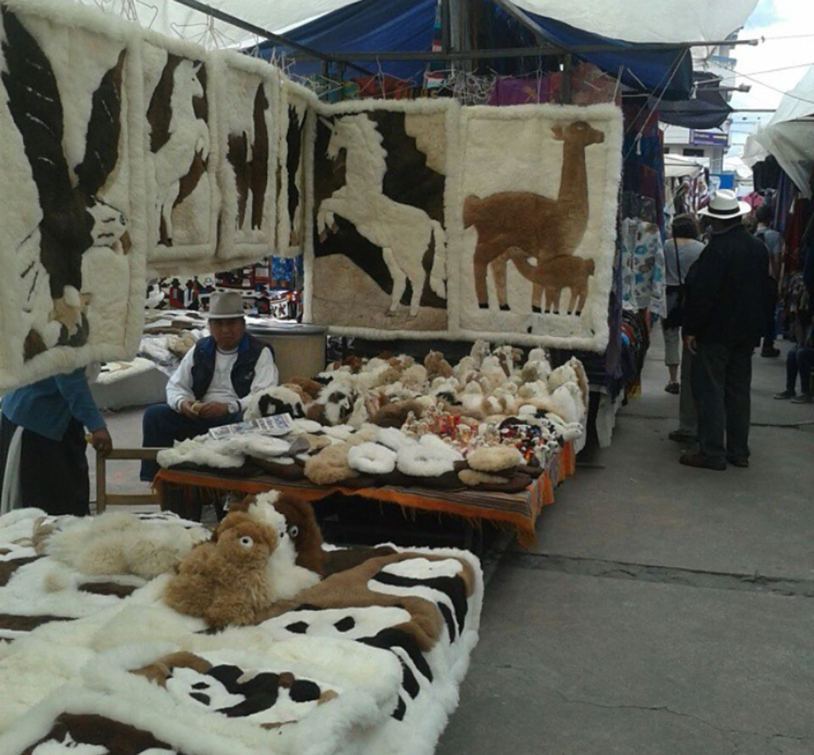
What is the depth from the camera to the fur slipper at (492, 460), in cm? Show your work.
Opposite edges: (466, 460), (523, 457)
Real size parallel to the image plane ≈ 24.3 cm
Size in pixels = √((523 − 466)² + (460 − 457)²) = 57 px
Focal length ≈ 920 px
Distance = focal length × real size / size in pixels = 920 × 24.3 / 57 = 392.2 cm
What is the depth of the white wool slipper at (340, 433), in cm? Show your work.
Opposite edges: (322, 429), (354, 429)
Real size parallel to the image plane ≈ 15.8 cm
Size in pixels = 354 − 322 = 32 px
Distance = focal length × real size / size in pixels = 920 × 15.8 / 32 = 454.2 cm
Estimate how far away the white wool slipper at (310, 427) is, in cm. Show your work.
Opposite edges: (292, 426), (323, 427)
Real size parallel to the image plane ≈ 15.4 cm
Size in pixels = √((323 − 292)² + (427 − 426)²) = 31 px
Distance = focal length × real size / size in pixels = 920 × 15.4 / 31 = 457.0 cm
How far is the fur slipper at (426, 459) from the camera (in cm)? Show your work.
Opposite edges: (397, 456), (455, 463)
Real size parallel to the image plane ≈ 25.5 cm
Size in pixels = √((455 − 397)² + (463 − 456)²) = 58 px
Distance = focal length × real size / size in pixels = 920 × 25.5 / 58 = 404.5 cm
